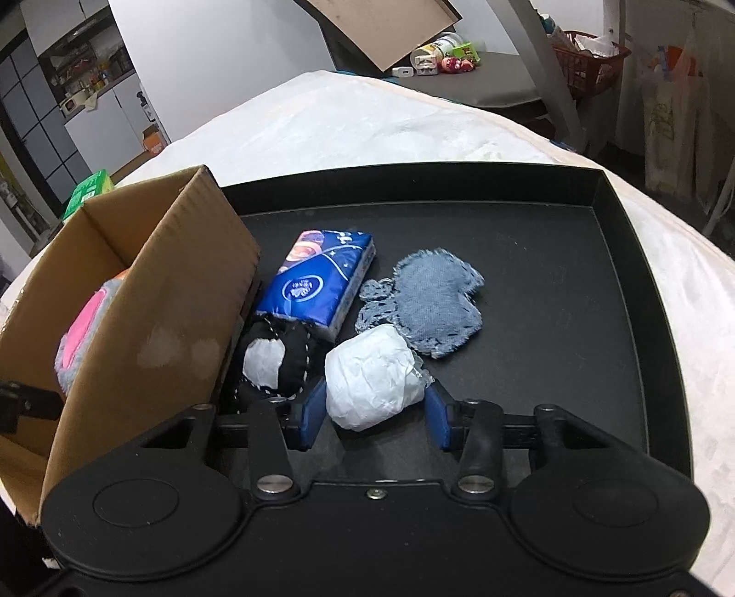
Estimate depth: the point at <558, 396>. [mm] About 134 mm
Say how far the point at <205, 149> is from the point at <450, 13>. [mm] About 652 mm
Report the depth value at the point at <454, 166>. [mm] About 208 mm
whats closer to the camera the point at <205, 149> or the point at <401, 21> The point at <205, 149>
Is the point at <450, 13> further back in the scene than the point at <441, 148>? Yes
